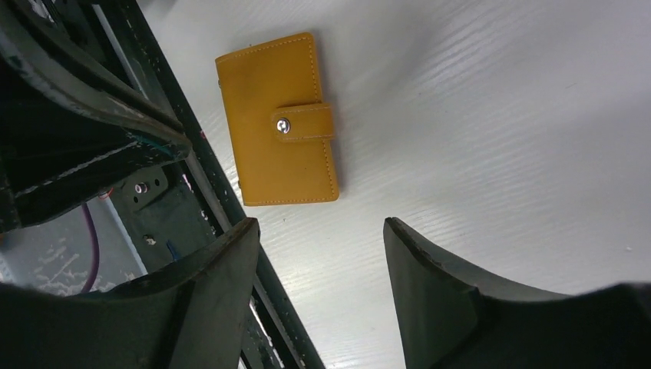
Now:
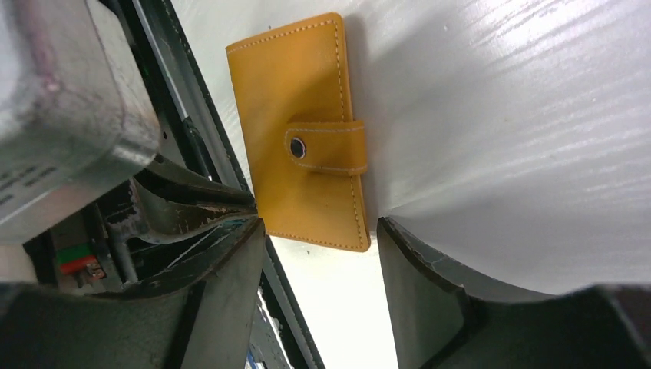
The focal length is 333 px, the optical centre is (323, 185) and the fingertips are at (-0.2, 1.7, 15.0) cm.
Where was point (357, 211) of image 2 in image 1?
[329, 168]
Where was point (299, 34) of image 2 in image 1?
[278, 48]
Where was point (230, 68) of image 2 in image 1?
[218, 74]
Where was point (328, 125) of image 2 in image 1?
[307, 106]
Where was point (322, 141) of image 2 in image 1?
[303, 117]
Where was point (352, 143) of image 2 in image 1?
[326, 116]
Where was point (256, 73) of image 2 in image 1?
[242, 76]
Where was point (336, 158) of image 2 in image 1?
[314, 129]
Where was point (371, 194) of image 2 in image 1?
[336, 157]
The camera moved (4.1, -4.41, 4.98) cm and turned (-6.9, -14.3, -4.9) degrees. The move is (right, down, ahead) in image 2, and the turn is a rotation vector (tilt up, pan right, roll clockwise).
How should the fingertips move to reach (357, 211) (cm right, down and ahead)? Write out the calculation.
In image 1: (329, 168)
Lens distortion: small
Without the rotation = (329, 168) rotated by (6.9, 14.3, 4.9) degrees = (418, 130)
Disparity in y = 130 - 211 = -81 px
Pixels from centre = 130 - 185 = -55 px
Depth = (focal length * move down - pixels from centre * move ahead) / disparity = (333 * (-4.41) - (-55) * 4.98) / (-81) = (-1468.53 - (-273.9)) / (-81) = -1194.63 / (-81) = 14.7 cm
Right of the camera = (x - centre x) * depth / focal length = (357 - 323) * 14.7 / 333 = 1.5 cm
Down from the camera = (y - centre y) * depth / focal length = (211 - 185) * 14.7 / 333 = 1.1 cm
Offset = (right, down, depth) - fingertips = (1.5, 1.1, 14.7) - (-0.2, 1.7, 15.0) = (1.7, -0.6, -0.3) cm
Is that point where the fingertips would close? yes
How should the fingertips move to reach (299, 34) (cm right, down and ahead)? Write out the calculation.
In image 1: (278, 48)
Lens distortion: small
Without the rotation = (278, 48) rotated by (6.9, 14.3, 4.9) degrees = (376, -2)
Disparity in x = 376 - 299 = 77 px
Pixels from centre = 376 - 323 = 53 px
Depth = (focal length * move right - pixels from centre * move ahead) / disparity = (333 * 4.1 - 53 * 4.98) / 77 = (1365.3 - 263.94) / 77 = 1101.36 / 77 = 14.3 cm
Right of the camera = (x - centre x) * depth / focal length = (299 - 323) * 14.3 / 333 = -1.0 cm
Down from the camera = (y - centre y) * depth / focal length = (34 - 185) * 14.3 / 333 = -6.5 cm
Offset = (right, down, depth) - fingertips = (-1.0, -6.5, 14.3) - (-0.2, 1.7, 15.0) = (-0.8, -8.2, -0.7) cm
Is that point where the fingertips would close? no
